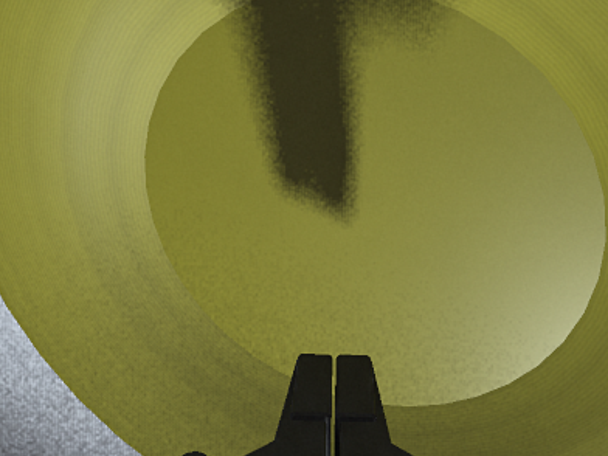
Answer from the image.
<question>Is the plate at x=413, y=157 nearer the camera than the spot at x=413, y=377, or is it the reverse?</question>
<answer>plate at x=413, y=157</answer>
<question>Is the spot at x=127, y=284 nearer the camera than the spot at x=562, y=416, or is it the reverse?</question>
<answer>spot at x=562, y=416</answer>
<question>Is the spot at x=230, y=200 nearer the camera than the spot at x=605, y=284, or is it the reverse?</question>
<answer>spot at x=605, y=284</answer>
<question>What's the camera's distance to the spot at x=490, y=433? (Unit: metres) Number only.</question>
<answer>0.166</answer>
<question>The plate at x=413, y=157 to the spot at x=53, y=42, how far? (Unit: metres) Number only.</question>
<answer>0.084</answer>
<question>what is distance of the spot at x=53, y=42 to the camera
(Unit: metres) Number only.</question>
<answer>0.145</answer>
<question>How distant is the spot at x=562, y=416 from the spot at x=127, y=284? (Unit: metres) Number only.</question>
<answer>0.121</answer>
